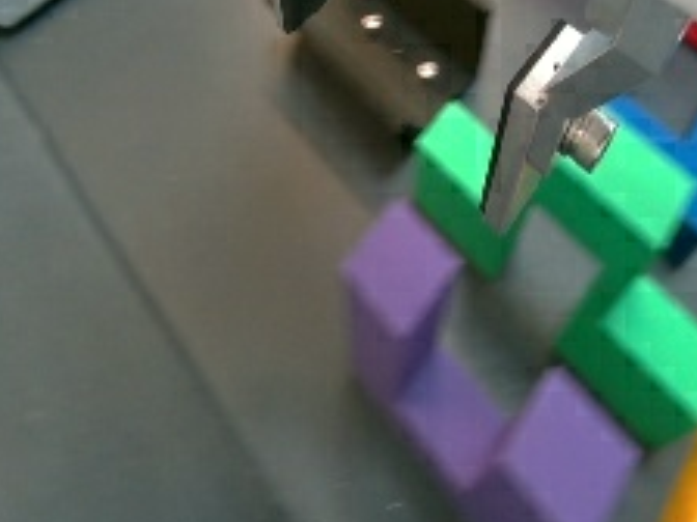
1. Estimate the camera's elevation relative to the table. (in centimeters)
26
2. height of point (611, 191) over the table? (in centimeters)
10
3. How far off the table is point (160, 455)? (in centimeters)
3
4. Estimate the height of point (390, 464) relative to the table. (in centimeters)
0
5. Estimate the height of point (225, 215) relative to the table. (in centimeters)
0
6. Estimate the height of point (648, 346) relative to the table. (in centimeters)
4
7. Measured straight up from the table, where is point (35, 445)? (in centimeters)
6
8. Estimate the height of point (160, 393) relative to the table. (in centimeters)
2
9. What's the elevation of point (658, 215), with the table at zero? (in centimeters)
10
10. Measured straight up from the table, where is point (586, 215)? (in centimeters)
9
